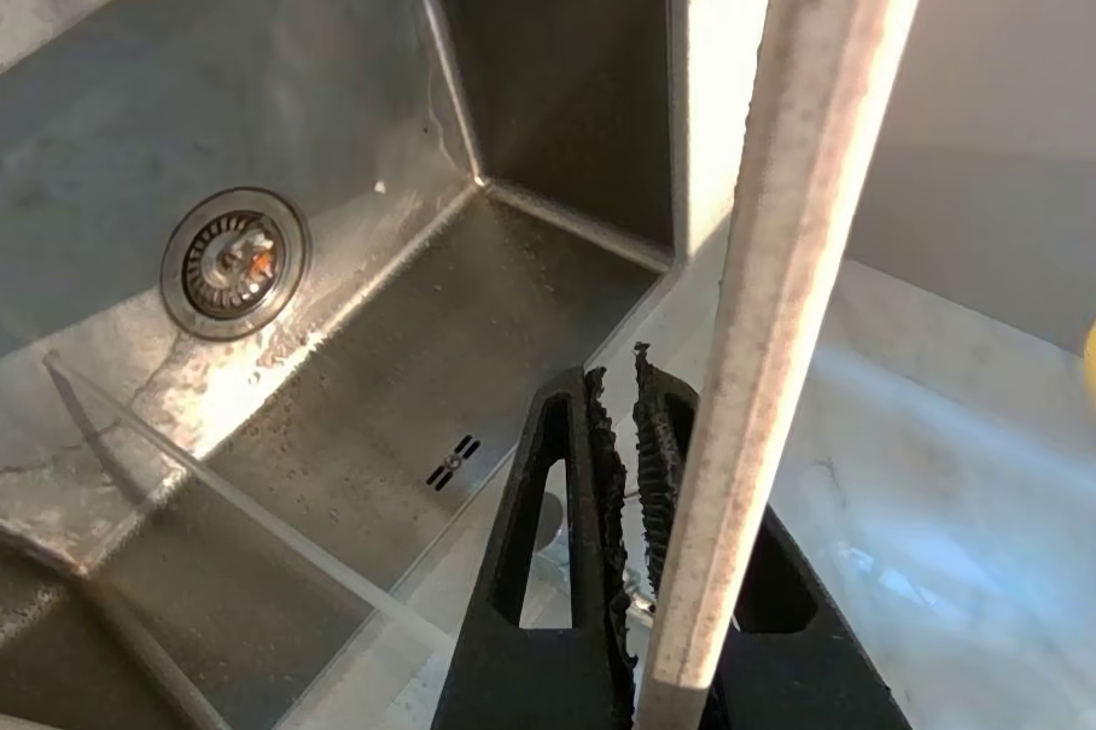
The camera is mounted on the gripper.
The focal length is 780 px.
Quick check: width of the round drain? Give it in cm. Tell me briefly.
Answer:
Approximately 11.6 cm.
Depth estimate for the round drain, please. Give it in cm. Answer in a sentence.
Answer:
It's roughly 55.5 cm from the lens.
